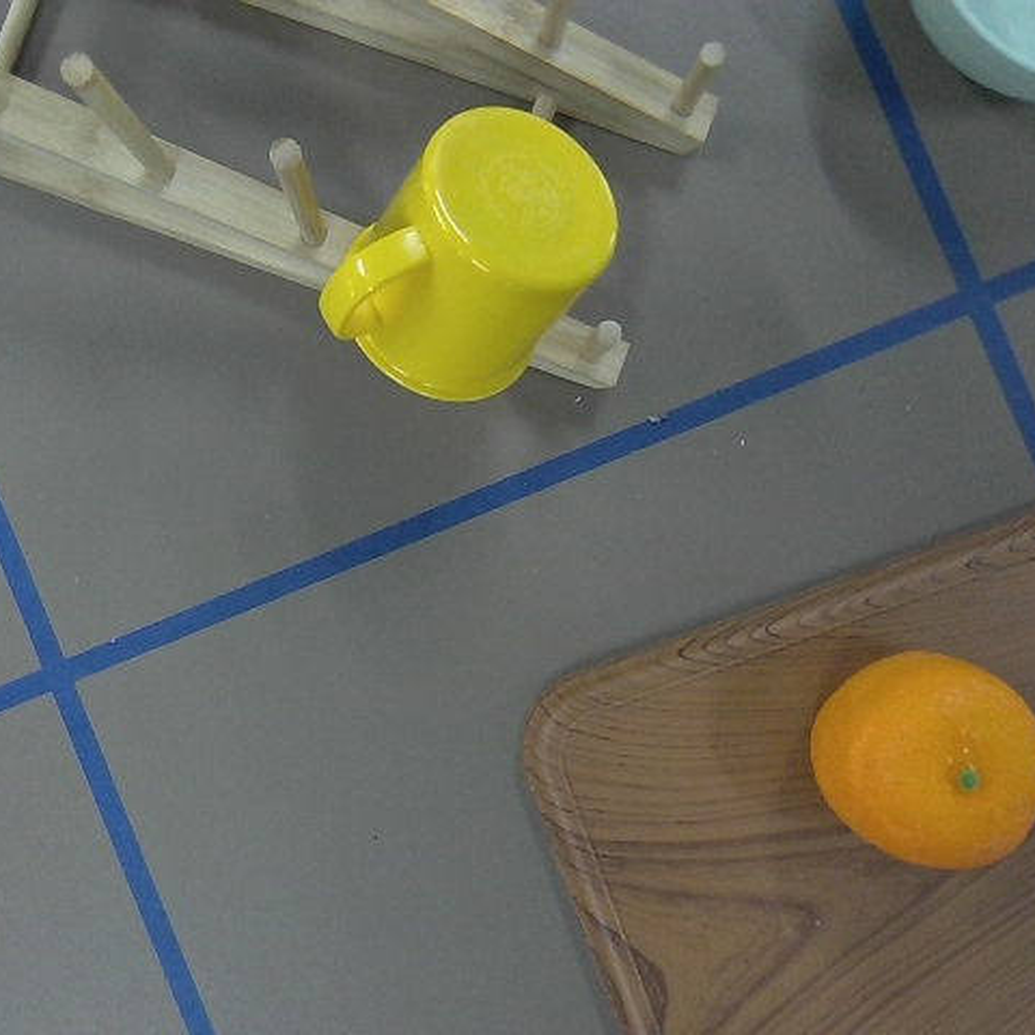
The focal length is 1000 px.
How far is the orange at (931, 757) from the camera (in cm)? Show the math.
Physical size ≈ 7.2 cm
Edge pixels: (884, 853), (977, 666)
Size in the image = √((977 − 884)² + (853 − 666)²) = 209 px
Depth = focal length × physical size ÷ size in the image = 1000 × 7.2 ÷ 209 = 34.4 cm
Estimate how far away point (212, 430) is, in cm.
40.9
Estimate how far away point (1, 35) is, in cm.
40.1
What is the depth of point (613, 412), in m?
0.402
